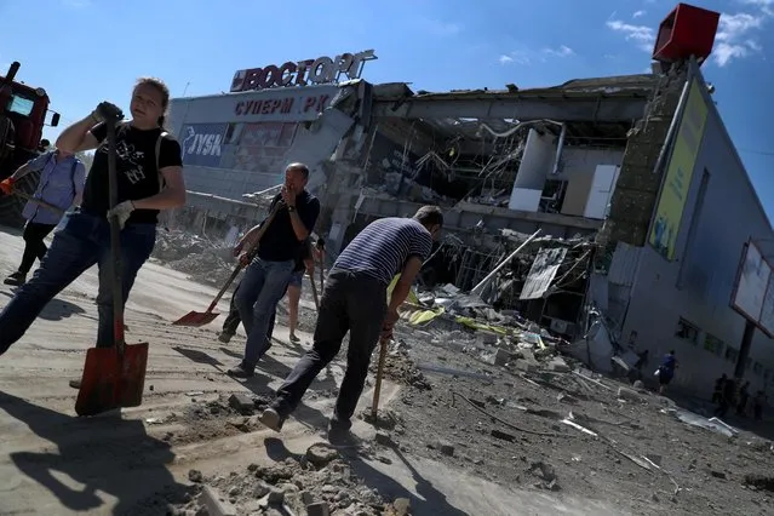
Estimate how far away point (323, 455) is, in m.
2.79
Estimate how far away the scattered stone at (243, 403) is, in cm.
338.1
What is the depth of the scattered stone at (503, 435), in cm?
496.5
